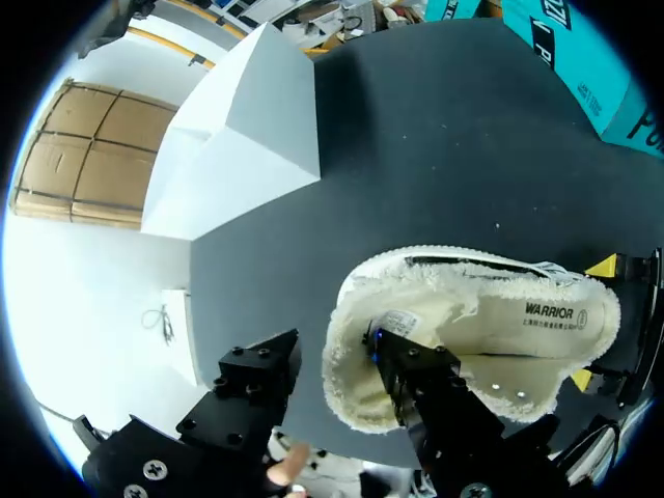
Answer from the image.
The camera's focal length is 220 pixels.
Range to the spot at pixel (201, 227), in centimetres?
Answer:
35.9 cm
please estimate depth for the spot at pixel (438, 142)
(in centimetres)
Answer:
19.2 cm
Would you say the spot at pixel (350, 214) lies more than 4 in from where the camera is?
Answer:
yes
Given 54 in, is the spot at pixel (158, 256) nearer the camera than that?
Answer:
yes
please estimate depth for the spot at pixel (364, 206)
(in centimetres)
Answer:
22.8 cm
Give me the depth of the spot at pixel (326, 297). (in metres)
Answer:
0.242 m
